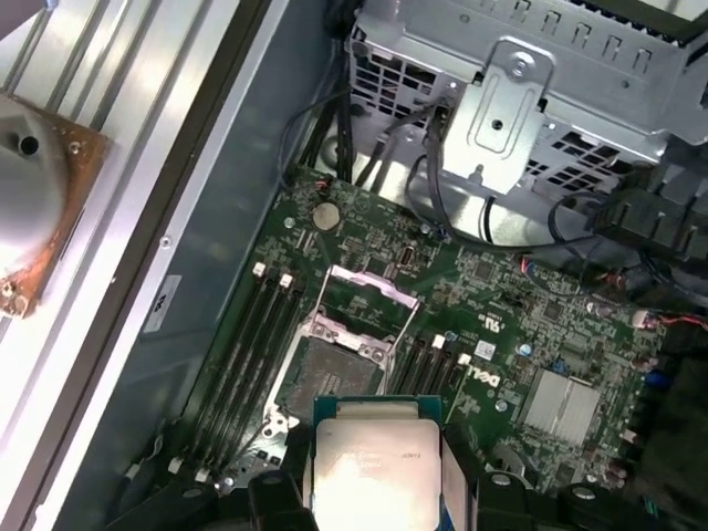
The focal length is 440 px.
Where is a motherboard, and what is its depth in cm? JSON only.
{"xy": [357, 299], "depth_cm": 32.3}
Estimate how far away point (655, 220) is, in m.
0.251
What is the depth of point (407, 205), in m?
0.340
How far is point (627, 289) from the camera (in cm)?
32.1
